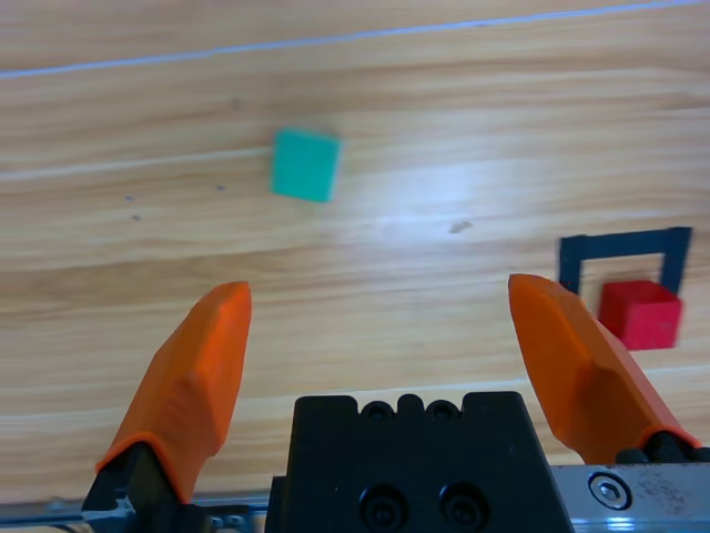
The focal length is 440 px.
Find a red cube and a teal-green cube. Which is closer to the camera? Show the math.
Red cube: pixel (640, 314), depth: about 31.6 cm
Teal-green cube: pixel (305, 166), depth: about 27.9 cm
Compare the depths: 27.9 < 31.6
Closer: teal-green cube
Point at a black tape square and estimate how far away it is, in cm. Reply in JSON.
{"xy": [624, 245], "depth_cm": 33.9}
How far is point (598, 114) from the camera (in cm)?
30.4
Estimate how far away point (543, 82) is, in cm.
29.6
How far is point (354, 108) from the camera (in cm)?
30.4
